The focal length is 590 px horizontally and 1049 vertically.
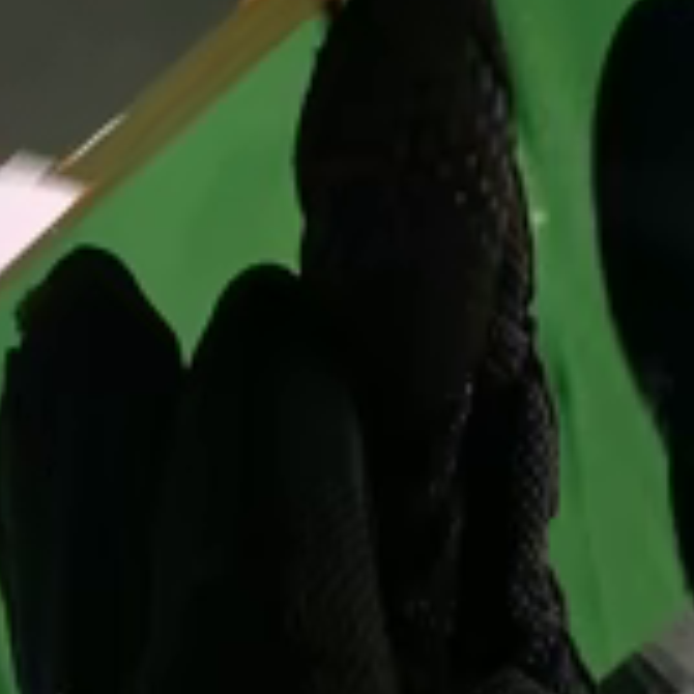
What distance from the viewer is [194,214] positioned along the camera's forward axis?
1212mm

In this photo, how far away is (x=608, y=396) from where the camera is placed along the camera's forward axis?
4.446 ft

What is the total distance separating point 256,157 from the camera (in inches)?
48.33

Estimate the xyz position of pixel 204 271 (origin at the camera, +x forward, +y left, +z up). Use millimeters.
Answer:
(1225, 304, 90)

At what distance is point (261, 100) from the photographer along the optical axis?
1.22 meters

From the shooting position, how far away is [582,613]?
1375 millimetres

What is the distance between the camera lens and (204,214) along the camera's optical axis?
1.22m

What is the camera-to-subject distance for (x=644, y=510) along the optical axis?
1342 millimetres

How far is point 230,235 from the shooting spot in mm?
1228

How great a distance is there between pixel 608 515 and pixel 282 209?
0.82m

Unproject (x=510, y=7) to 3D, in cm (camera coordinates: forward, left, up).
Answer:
(133.8, -36.8, 43.4)

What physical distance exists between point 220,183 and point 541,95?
73.0 centimetres

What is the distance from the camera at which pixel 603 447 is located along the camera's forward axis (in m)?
1.36

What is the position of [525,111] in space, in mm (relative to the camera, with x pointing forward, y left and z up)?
(1351, -404, 303)
